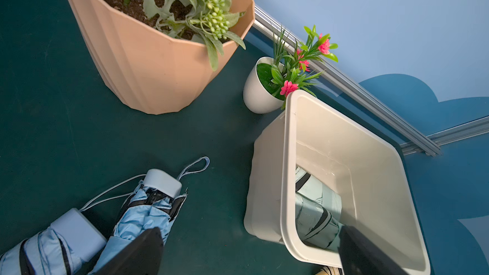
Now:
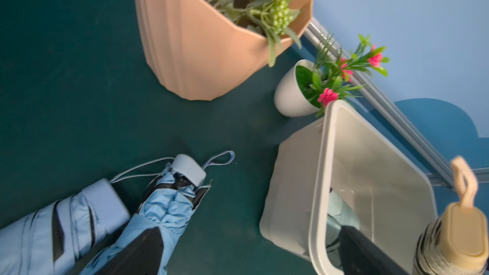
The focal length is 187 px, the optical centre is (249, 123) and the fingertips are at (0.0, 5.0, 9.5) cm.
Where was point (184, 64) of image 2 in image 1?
[138, 82]
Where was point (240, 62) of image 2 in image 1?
[191, 71]
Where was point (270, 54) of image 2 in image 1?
[211, 60]
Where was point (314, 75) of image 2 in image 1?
[273, 70]
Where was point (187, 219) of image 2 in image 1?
[166, 231]
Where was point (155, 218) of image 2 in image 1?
[131, 236]
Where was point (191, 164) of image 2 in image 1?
[164, 177]
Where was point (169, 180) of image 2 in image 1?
[141, 197]
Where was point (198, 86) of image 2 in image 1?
[159, 100]
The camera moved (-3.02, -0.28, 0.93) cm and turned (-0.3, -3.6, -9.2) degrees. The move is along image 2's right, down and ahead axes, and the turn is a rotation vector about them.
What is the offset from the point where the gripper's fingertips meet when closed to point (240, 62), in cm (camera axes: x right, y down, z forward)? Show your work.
In image 1: (191, 71)
Lens distortion: small
Corrected for the turn = (191, 71) rotated by (0.3, 3.6, 9.2) degrees = (212, 63)
Parallax in x = 212 - 240 = -28 px
Pixels from centre = 212 - 249 = -37 px
Depth = (focal length · move right - pixels from centre · move ahead) / parallax = (187 · (-3.02) - (-37) · 0.93) / (-28) = (-564.74 - (-34.41)) / (-28) = -530.33 / (-28) = 18.9 cm
Right of the camera ≈ -1.0 cm
Down from the camera ≈ -5.8 cm
From the fingertips = (right, down, depth) - fingertips = (-1.0, -5.8, 18.9) - (0.0, 5.0, 9.5) = (-1.0, -10.8, 9.4) cm
Between the fingers? no
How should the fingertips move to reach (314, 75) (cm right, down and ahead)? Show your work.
In image 1: (273, 70)
Lens distortion: small
Corrected for the turn = (273, 70) rotated by (0.3, 3.6, 9.2) degrees = (293, 74)
Parallax in x = 293 - 314 = -21 px
Pixels from centre = 293 - 249 = 44 px
Depth = (focal length · move right - pixels from centre · move ahead) / parallax = (187 · (-3.02) - 44 · 0.93) / (-21) = (-564.74 - 40.92) / (-21) = -605.66 / (-21) = 28.8 cm
Right of the camera ≈ 10.1 cm
Down from the camera ≈ -6.9 cm
From the fingertips = (right, down, depth) - fingertips = (10.1, -6.9, 28.8) - (0.0, 5.0, 9.5) = (10.1, -11.9, 19.3) cm
Between the fingers? no
